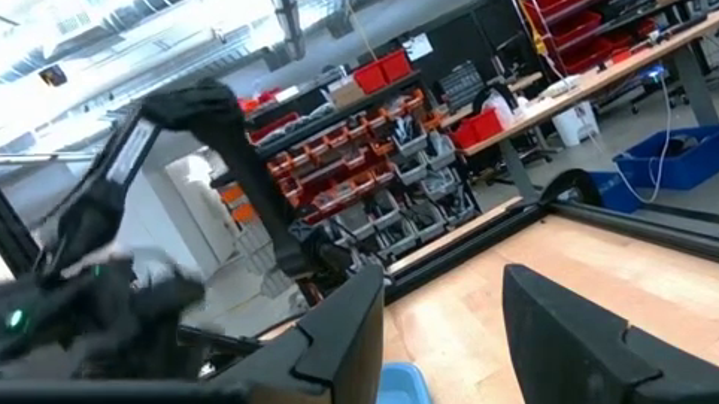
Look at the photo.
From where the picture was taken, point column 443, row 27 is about 173.7in away.
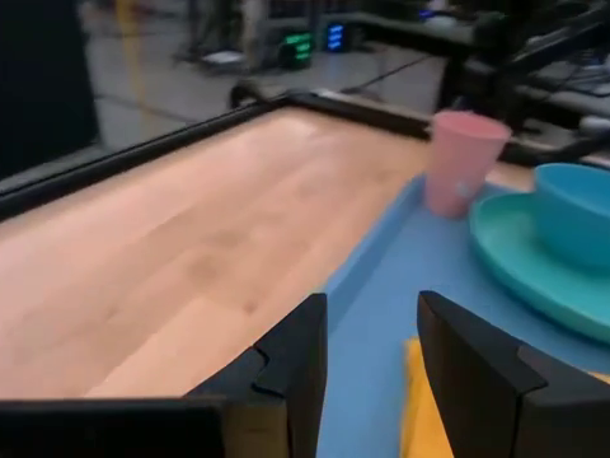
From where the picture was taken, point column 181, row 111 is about 130.8in away.
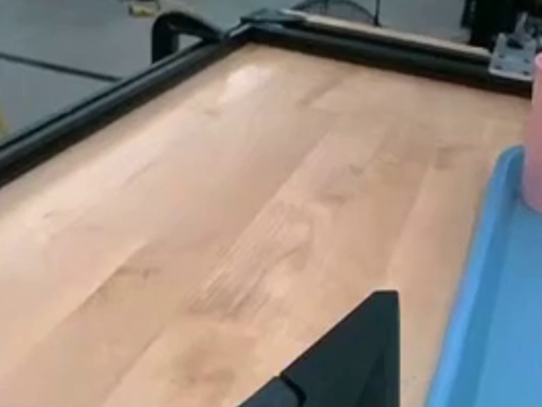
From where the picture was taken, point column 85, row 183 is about 19.1in away.
